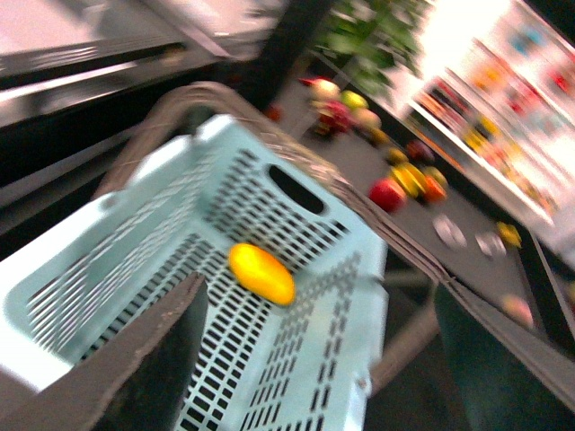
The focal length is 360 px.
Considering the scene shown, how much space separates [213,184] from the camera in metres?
0.541

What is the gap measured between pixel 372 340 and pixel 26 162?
41.1 cm

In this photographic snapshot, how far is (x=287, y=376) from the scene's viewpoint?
0.431 m

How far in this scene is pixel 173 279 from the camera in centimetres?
49.6

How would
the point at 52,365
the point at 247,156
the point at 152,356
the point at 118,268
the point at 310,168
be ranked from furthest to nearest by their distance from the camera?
the point at 247,156 → the point at 118,268 → the point at 310,168 → the point at 52,365 → the point at 152,356

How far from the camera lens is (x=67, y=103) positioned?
0.385 m

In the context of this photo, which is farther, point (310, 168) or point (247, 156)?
point (247, 156)

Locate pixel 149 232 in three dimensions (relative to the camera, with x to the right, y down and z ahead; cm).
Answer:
(-15.7, 1.4, 40.9)

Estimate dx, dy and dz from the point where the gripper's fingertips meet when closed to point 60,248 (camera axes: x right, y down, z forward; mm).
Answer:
(-168, 1, 145)

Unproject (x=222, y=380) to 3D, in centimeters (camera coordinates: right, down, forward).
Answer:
(-8.2, 20.3, 45.2)

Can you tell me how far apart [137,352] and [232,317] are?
0.469 metres

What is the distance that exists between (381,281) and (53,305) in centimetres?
32.5

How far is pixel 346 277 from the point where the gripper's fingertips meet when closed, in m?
0.400

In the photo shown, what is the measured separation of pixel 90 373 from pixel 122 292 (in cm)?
41.4

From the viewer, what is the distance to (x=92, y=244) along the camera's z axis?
0.926ft

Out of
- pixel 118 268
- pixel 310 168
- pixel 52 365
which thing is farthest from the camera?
pixel 118 268

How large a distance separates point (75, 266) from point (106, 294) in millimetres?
131

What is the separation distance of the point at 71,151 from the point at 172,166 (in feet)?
0.586

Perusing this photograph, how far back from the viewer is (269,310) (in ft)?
1.843

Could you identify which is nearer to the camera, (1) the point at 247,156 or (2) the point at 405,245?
(2) the point at 405,245

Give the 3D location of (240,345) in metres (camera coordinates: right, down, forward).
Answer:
(-0.065, 0.173, 0.496)

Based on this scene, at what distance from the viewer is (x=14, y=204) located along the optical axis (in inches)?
14.80

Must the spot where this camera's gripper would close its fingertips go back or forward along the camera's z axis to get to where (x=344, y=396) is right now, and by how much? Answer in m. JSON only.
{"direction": "forward", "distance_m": 0.223}

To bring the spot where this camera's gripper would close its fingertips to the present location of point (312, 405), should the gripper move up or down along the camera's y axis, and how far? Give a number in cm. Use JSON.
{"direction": "down", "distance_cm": 16.5}

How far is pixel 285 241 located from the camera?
0.563m

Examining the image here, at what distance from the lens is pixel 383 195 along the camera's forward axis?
3.172 feet

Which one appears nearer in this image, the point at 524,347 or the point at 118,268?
the point at 524,347
